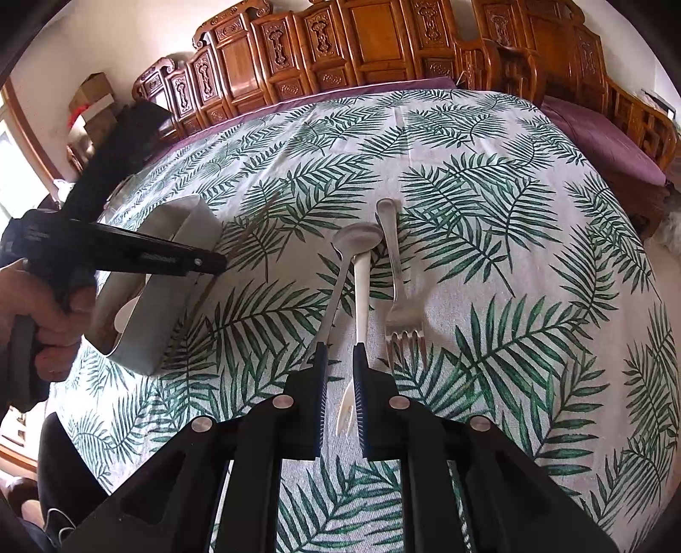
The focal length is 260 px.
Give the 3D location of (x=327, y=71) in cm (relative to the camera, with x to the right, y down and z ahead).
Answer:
(-5.0, -98.1, 89.4)

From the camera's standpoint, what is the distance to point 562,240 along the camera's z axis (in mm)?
175

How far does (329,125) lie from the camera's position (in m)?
0.402

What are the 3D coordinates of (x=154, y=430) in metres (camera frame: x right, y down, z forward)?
(-0.168, 0.131, 0.169)

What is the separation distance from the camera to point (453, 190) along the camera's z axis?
239 millimetres

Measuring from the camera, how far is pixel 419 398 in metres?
0.146

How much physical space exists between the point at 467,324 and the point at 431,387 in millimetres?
51

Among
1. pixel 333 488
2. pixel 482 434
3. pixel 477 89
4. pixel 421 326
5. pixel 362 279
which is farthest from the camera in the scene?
pixel 477 89

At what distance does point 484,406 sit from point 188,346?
0.801 feet

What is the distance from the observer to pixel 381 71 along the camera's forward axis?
2.766 feet

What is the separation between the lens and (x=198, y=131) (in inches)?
48.43

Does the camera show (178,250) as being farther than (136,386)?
No

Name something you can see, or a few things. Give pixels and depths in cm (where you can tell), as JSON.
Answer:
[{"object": "white fork", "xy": [360, 289], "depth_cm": 19.1}, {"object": "box", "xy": [148, 336], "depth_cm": 19.5}, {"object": "carved brown wooden cabinets", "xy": [365, 46]}]

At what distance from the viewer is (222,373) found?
188 mm

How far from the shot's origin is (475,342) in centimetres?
15.5

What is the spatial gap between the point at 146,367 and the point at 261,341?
13.1 cm

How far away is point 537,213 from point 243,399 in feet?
1.015
